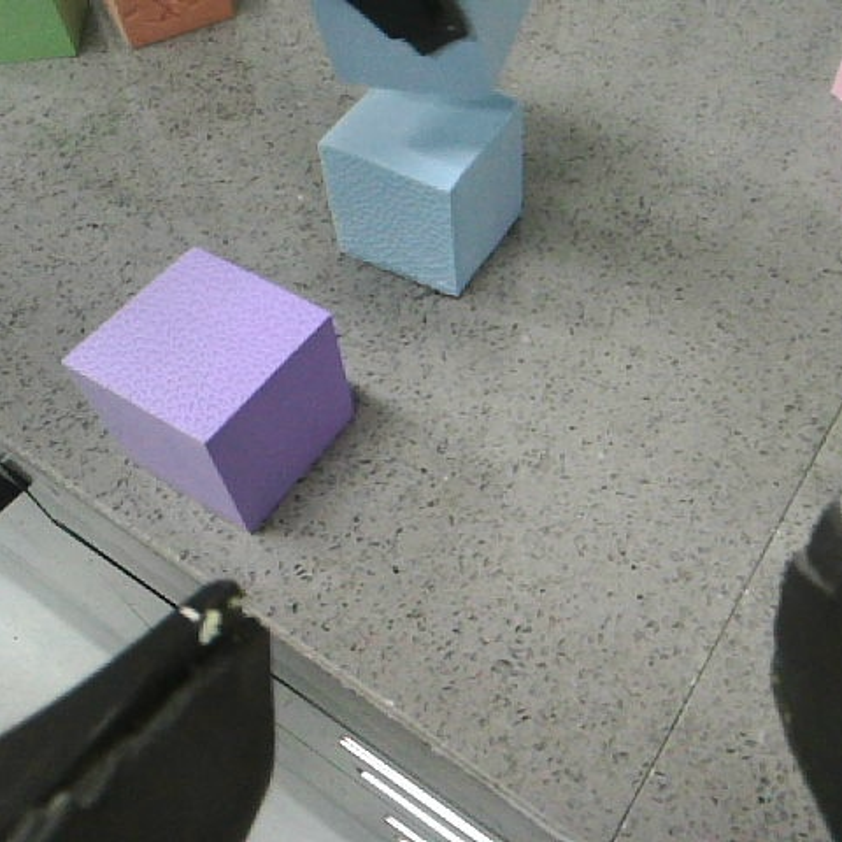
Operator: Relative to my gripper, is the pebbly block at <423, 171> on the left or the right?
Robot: left
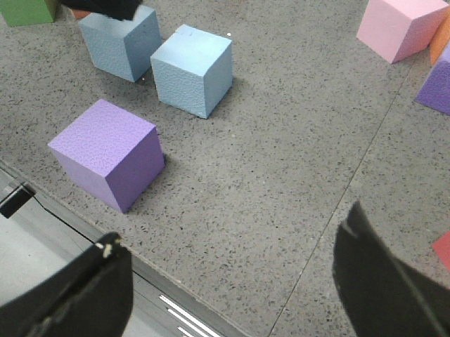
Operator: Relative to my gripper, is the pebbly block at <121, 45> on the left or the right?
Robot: left
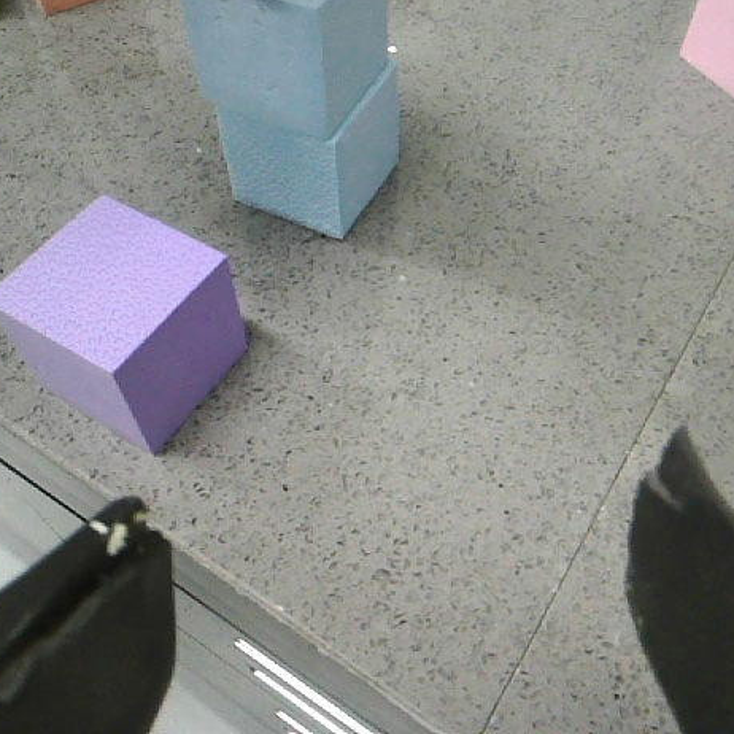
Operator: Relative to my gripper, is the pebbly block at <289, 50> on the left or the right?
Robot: left
